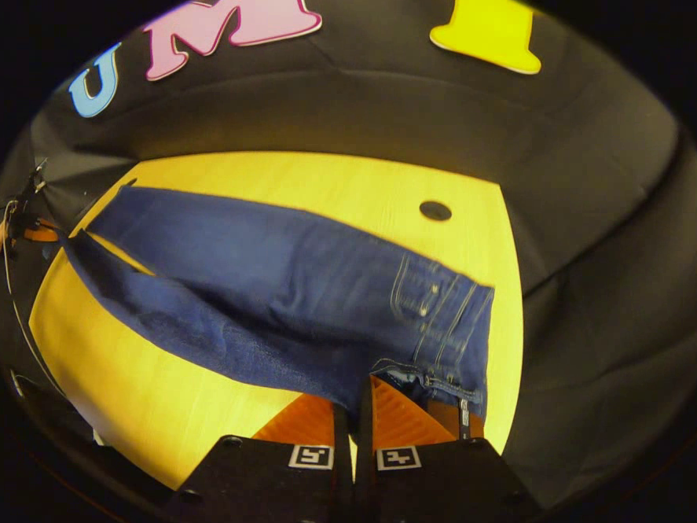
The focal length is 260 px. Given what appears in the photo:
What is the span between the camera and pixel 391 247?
31.0 centimetres

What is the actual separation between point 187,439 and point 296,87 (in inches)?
21.92

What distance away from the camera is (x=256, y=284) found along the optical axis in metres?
0.283

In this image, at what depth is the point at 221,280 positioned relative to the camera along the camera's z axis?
0.289 metres

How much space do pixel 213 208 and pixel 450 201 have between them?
0.395m

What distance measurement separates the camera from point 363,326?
24.7cm

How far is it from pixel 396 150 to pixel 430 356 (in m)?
0.373

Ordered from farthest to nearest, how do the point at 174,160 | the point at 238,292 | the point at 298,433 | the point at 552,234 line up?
the point at 174,160 → the point at 552,234 → the point at 238,292 → the point at 298,433

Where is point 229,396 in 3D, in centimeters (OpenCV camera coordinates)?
(-12.1, 15.4, 20.0)

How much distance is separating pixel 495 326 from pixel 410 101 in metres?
0.364

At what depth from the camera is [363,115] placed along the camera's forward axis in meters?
0.341

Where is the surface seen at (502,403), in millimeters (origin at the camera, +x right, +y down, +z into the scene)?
(164, 166, 187)

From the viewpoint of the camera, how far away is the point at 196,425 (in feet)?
0.574

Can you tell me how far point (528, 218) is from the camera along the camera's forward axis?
398mm

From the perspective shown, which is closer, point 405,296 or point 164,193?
point 405,296

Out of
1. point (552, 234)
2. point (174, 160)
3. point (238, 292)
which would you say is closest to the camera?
point (238, 292)

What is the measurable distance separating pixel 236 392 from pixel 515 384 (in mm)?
297

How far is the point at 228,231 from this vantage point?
34.2 centimetres

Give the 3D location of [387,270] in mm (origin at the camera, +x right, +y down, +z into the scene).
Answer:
(45, 12, 289)

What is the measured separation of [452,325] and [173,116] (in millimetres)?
674

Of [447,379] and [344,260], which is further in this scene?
[344,260]

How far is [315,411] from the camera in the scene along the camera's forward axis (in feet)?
0.289
